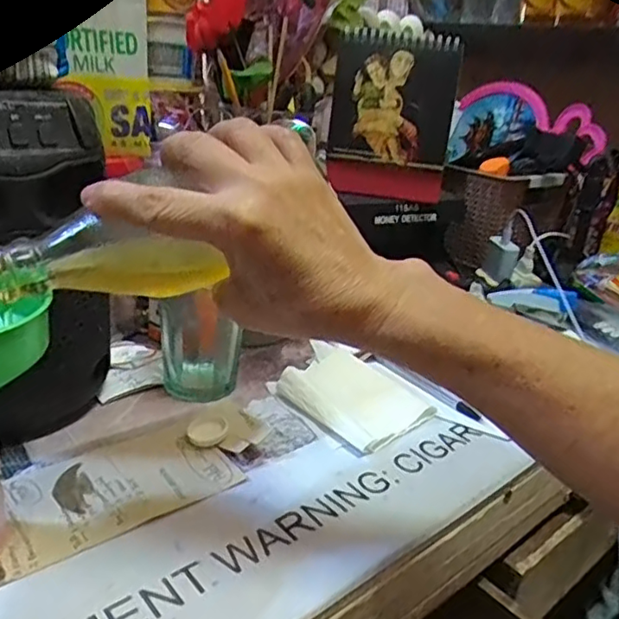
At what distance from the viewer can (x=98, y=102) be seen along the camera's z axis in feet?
1.556

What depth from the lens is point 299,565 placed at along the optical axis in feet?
1.102

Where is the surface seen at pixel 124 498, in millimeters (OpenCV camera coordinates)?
(-113, 115, 368)

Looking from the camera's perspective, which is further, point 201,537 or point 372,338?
point 201,537

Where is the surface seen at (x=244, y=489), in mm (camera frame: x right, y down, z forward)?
(-42, 116, 388)

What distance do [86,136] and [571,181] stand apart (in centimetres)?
68.9

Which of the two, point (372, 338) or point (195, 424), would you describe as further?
point (195, 424)

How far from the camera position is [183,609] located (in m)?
0.304

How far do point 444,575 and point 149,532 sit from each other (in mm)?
195

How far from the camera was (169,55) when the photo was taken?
751 millimetres

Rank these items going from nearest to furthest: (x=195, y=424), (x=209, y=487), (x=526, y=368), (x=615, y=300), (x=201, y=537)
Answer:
(x=526, y=368) → (x=201, y=537) → (x=209, y=487) → (x=195, y=424) → (x=615, y=300)

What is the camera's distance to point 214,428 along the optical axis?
17.00 inches

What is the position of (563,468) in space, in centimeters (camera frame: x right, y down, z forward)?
(11.9, 7.4, 28.2)

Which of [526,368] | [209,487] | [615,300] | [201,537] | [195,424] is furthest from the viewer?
[615,300]

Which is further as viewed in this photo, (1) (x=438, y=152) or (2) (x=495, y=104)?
(2) (x=495, y=104)

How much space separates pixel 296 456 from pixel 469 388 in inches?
7.01

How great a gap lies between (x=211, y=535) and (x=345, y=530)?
0.080 m

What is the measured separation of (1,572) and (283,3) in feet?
2.147

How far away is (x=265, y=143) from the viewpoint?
0.300 meters

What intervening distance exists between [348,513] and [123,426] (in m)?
0.177

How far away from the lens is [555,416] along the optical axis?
10.69 inches

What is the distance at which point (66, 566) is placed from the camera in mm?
320

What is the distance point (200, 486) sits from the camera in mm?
386
